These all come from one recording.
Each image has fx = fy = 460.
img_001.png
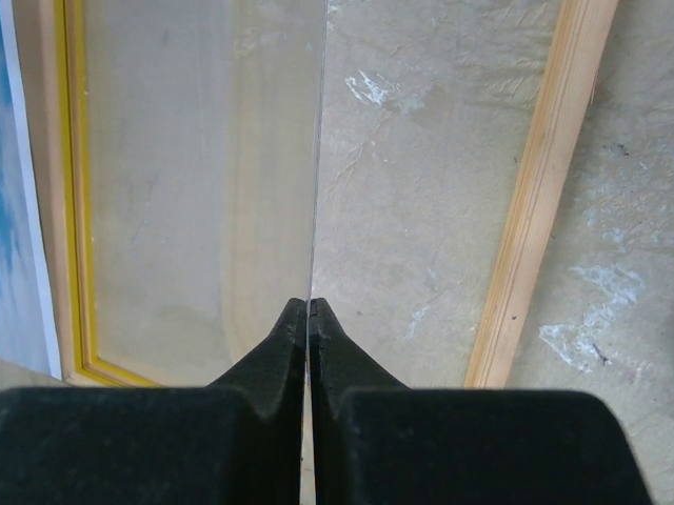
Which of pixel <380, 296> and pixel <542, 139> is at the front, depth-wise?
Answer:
Pixel <542, 139> is closer to the camera.
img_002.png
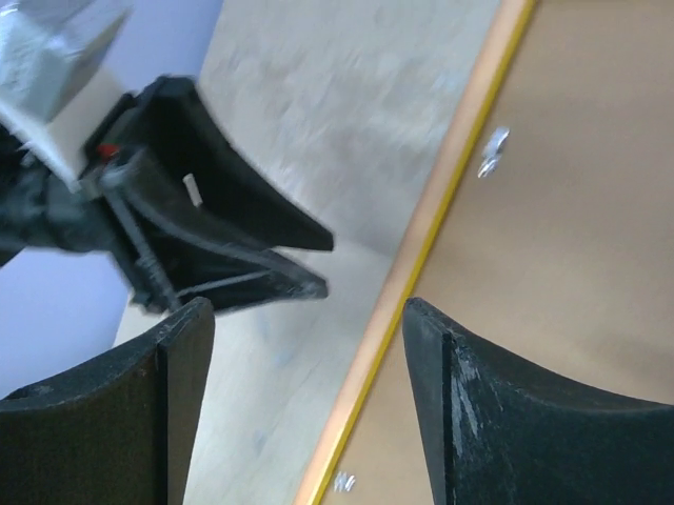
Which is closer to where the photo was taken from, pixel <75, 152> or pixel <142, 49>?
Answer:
Going with pixel <75, 152>.
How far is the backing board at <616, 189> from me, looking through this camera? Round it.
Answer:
20 cm from the camera.
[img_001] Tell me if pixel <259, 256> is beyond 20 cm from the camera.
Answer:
Yes.
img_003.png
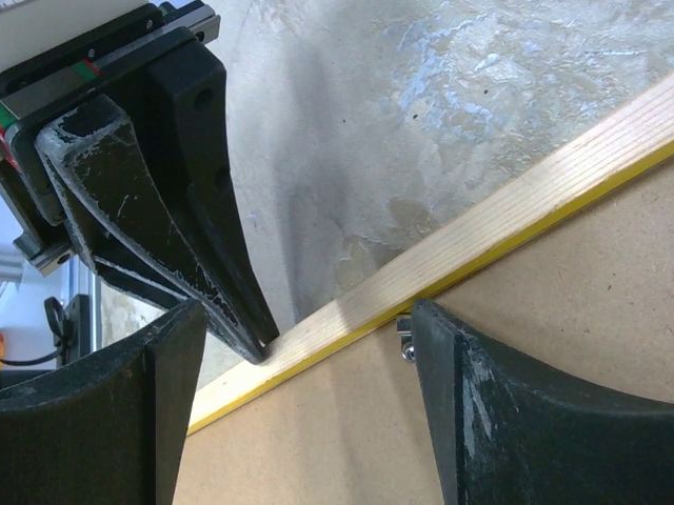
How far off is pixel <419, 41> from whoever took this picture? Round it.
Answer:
It's about 19 cm away.
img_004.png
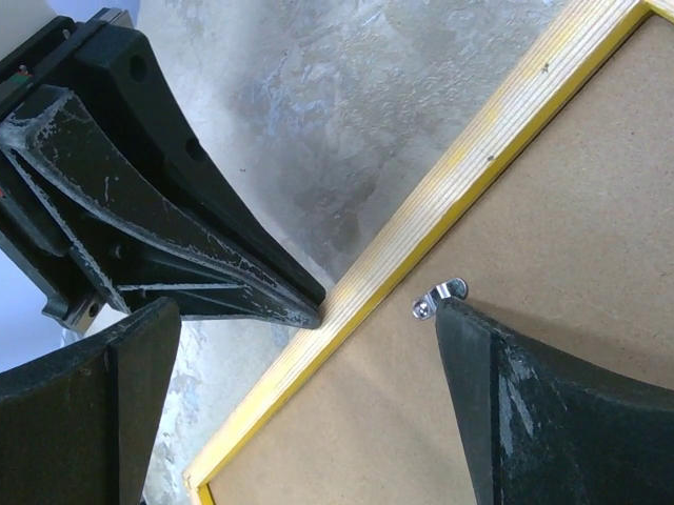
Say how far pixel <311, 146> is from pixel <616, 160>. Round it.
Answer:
It's about 13 cm.
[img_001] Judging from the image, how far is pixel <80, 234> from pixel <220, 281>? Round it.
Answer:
approx 13 cm
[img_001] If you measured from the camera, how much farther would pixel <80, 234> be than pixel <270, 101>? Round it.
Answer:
The gap is 8 cm.
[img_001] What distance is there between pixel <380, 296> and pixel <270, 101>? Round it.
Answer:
Straight line: 13 cm.
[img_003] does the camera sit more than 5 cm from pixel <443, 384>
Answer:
Yes.
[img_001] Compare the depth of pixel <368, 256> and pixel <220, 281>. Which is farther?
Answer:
Pixel <220, 281>, by depth.
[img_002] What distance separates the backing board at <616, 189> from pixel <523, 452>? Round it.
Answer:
That's roughly 18 cm.
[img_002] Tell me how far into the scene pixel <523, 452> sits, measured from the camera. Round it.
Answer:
I'd estimate 7 cm.
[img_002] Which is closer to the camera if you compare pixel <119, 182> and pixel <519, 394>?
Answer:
Pretty sure it's pixel <519, 394>.
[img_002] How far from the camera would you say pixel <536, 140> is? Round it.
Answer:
Roughly 23 cm.
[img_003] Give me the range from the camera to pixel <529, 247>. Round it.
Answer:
Around 14 cm.
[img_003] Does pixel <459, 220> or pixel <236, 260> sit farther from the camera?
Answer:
Pixel <236, 260> is the more distant one.
